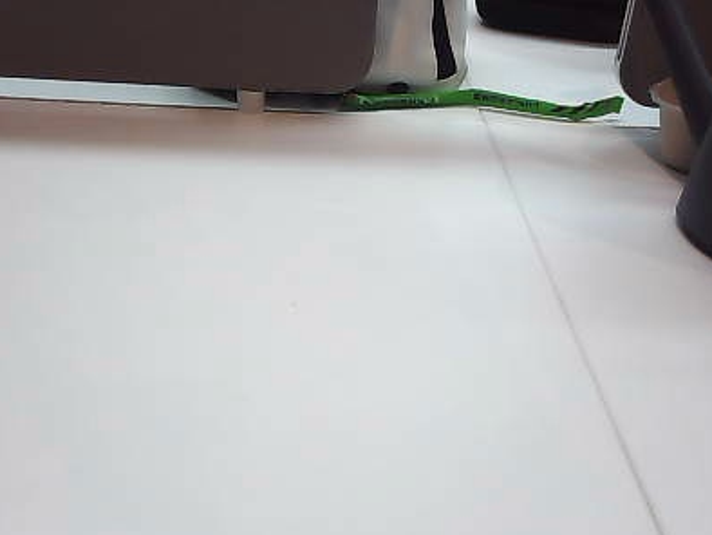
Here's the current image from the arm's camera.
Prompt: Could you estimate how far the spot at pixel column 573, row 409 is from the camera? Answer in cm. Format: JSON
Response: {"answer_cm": 37.6}

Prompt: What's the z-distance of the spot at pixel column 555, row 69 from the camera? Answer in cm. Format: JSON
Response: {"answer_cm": 89.0}

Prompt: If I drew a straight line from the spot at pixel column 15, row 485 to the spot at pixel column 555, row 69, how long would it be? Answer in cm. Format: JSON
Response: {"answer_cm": 73.6}

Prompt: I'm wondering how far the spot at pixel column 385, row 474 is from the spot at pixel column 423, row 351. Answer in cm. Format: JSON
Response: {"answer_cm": 9.2}

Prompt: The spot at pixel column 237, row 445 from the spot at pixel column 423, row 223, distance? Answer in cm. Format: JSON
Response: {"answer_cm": 24.3}

